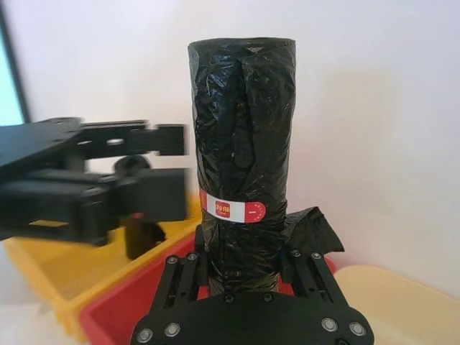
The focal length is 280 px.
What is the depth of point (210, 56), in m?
0.10
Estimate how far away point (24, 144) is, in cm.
11.3
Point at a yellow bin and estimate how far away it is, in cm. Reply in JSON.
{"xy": [69, 273], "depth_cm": 39.4}
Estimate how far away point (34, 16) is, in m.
0.59
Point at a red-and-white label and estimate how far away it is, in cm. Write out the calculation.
Position in the image: (235, 211)
Edge pixels: (200, 202), (264, 215)
Size in pixels = √((264 − 200)² + (215 − 202)²) = 65 px
Physical size ≈ 3.2 cm
Depth = focal length × physical size / size in pixels = 280 × 3.2 / 65 = 13.8 cm
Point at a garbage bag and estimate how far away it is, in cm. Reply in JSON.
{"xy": [243, 77], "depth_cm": 10.1}
